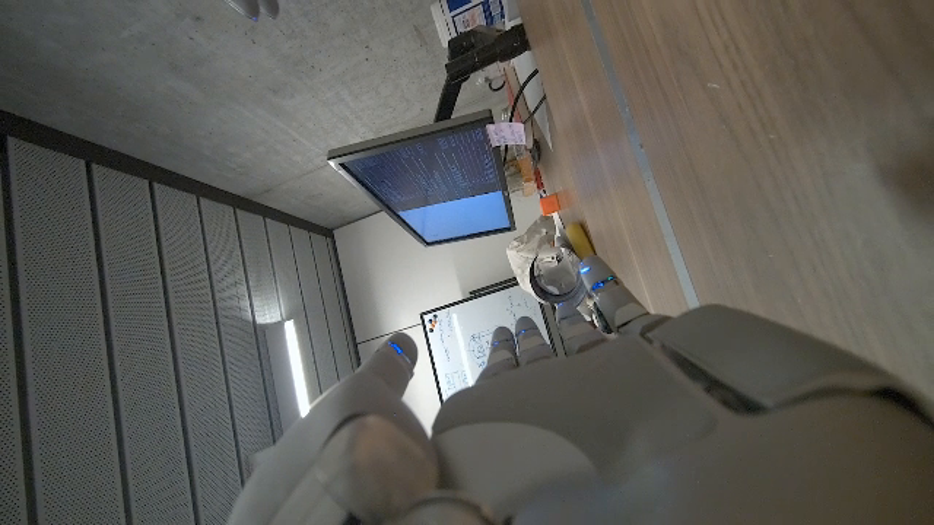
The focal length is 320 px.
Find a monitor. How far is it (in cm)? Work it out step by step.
Pixel: (426, 169)
Opposite edges: (371, 197), (502, 170)
Size in pixels = sqrt((502 - 371)**2 + (197 - 170)**2) = 134 px
Real size ~ 36.5 cm
Distance from the camera = focal length * real size / size in pixels = 320 * 36.5 / 134 = 87.2 cm
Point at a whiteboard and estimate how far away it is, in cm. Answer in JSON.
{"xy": [458, 325], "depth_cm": 206.0}
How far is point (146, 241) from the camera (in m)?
1.336
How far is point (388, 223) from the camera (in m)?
2.586
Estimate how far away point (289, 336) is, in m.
1.757
